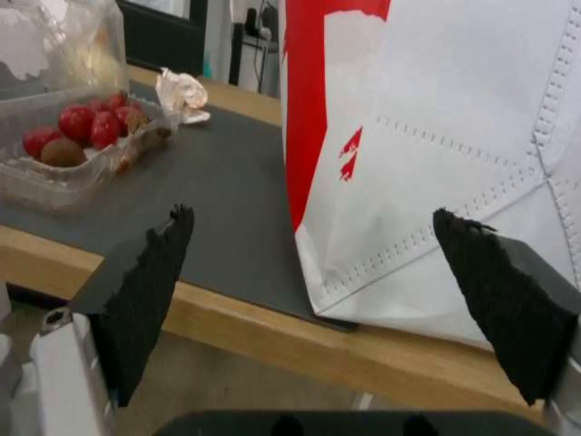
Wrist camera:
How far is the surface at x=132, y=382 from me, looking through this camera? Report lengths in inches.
3.0 in

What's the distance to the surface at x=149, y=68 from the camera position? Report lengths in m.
0.665 m

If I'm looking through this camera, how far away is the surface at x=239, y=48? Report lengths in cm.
146.4 cm

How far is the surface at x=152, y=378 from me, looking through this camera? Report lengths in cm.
100.5 cm

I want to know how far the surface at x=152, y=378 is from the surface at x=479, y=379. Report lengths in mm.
1059 mm

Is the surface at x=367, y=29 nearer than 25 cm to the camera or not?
yes

